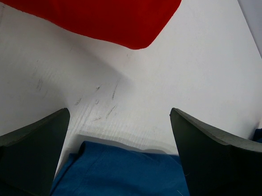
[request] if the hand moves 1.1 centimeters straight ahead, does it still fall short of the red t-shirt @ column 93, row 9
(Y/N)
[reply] Y.
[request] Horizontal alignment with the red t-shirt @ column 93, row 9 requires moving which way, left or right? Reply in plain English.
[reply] The red t-shirt @ column 93, row 9 lies to the gripper's left.
